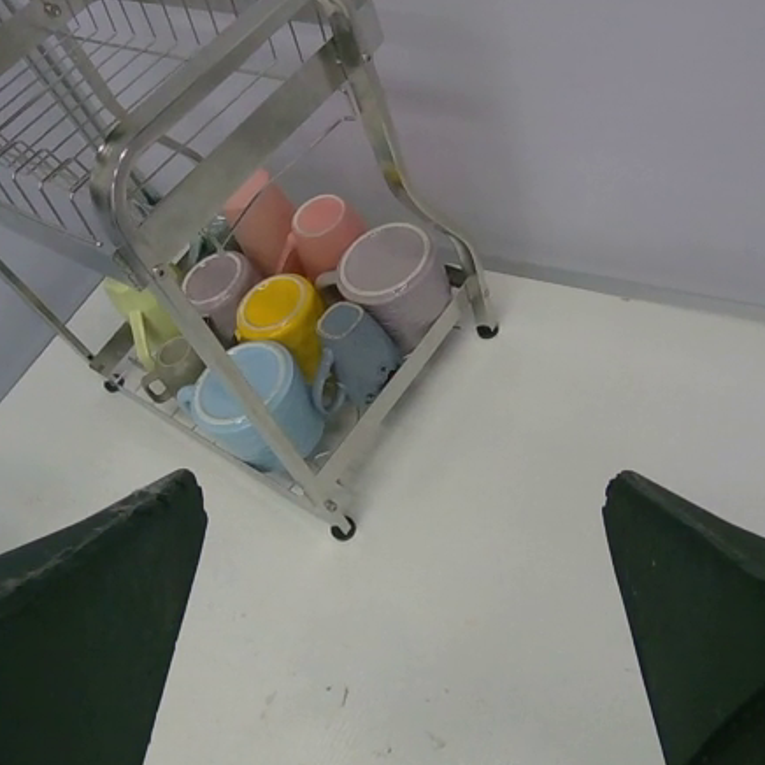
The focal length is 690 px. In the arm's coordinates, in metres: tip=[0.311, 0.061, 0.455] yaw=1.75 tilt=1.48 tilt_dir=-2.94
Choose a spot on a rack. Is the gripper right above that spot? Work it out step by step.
Rack: pixel (199, 81)
Where the gripper would land: (559, 751)
Gap right in the image ≈ -0.115 m
Gap up in the image ≈ 0.250 m
Image right, in the arm's axes = (cos(yaw), sin(yaw)) = (cos(1.75), sin(1.75)) = (-0.178, 0.984)
Image up, in the arm's axes = (-sin(yaw), cos(yaw)) = (-0.984, -0.178)
Move = gap right × image right + gap up × image up = -0.115 × (-0.178, 0.984) + 0.250 × (-0.984, -0.178) = (-0.226, -0.158) m
Goal = tip + move = (0.311, 0.061) + (-0.226, -0.158) = (0.085, -0.097) m
Length of the move = √((-0.226)² + (-0.158)²) = 0.276 m
Lined up (within 0.02 m)? 0.276 ≥ 0.02, so no
